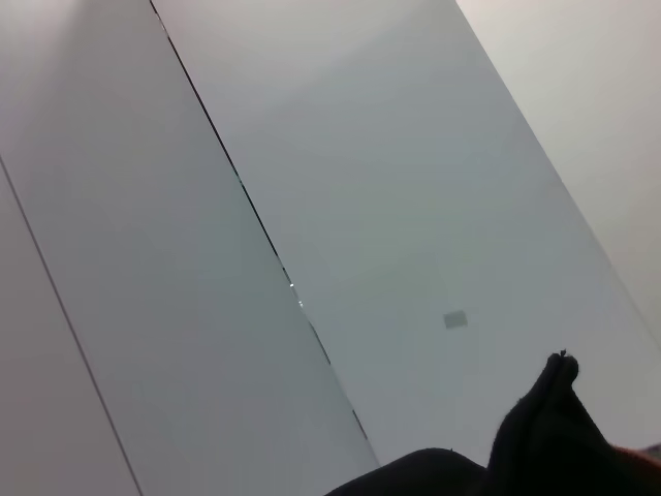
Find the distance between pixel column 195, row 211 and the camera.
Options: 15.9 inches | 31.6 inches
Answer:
31.6 inches
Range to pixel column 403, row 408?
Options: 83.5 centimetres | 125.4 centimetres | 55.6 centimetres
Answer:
83.5 centimetres
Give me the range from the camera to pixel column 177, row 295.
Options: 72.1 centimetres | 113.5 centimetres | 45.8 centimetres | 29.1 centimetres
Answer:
72.1 centimetres
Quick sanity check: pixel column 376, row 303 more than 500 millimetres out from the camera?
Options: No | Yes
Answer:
Yes
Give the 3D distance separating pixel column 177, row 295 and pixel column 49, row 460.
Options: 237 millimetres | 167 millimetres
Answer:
237 millimetres
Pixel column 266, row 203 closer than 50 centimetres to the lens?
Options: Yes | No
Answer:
No
